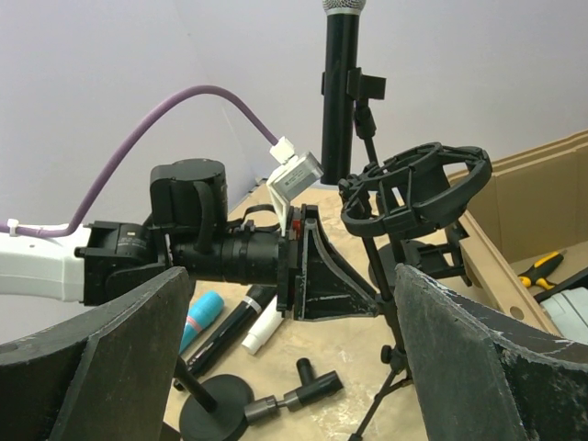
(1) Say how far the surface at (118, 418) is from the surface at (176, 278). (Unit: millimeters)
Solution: about 48 millimeters
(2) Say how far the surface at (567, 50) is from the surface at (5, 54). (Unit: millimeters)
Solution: about 846 millimeters
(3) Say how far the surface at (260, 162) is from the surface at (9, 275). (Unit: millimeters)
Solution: about 773 millimeters
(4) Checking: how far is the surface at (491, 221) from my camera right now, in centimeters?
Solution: about 51.5 centimeters
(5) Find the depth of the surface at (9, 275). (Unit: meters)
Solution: about 0.338 meters
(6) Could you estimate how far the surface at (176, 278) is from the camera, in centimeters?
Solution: about 12.7 centimeters
